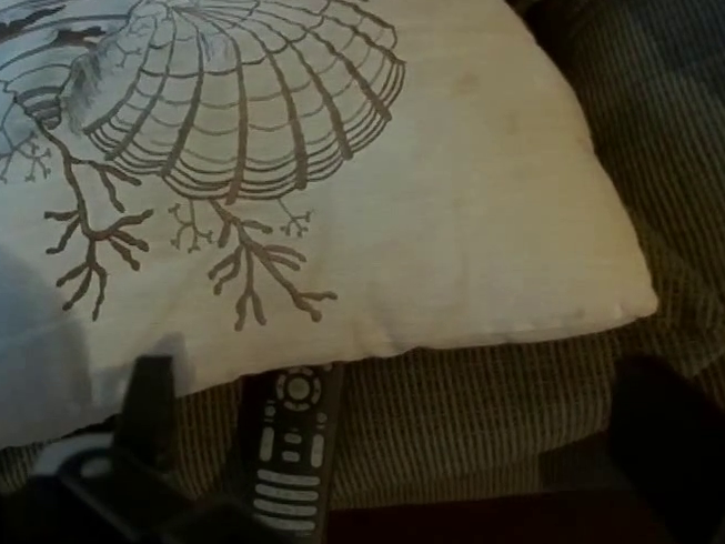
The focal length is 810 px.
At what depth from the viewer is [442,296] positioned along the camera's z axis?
1.353 ft

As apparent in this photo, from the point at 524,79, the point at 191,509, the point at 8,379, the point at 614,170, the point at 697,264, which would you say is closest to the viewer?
the point at 191,509

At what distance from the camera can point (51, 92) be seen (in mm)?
424

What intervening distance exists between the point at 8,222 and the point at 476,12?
289 millimetres

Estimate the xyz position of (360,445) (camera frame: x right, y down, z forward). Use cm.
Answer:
(-0.2, 10.4, 48.8)

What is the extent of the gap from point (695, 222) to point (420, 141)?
238 mm

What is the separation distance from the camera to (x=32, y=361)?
1.279ft

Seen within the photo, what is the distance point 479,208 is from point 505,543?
0.33m

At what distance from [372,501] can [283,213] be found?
0.24 metres

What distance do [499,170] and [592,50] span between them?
34.1cm

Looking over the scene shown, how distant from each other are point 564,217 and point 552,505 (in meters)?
0.30

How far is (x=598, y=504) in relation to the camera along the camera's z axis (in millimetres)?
637

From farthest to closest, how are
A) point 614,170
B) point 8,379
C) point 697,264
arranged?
1. point 614,170
2. point 697,264
3. point 8,379

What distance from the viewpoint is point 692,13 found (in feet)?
2.19

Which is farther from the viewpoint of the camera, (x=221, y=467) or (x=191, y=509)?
(x=221, y=467)

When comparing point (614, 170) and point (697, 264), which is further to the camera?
point (614, 170)

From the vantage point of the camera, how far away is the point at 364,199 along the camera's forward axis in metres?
0.41

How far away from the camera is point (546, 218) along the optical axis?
0.42 m

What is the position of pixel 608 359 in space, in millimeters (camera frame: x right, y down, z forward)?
(135, 49, 478)

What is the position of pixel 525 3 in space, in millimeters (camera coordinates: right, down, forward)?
(144, -243, 775)

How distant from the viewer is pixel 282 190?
408mm

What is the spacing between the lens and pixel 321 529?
1.487ft

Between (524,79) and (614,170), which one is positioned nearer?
(524,79)
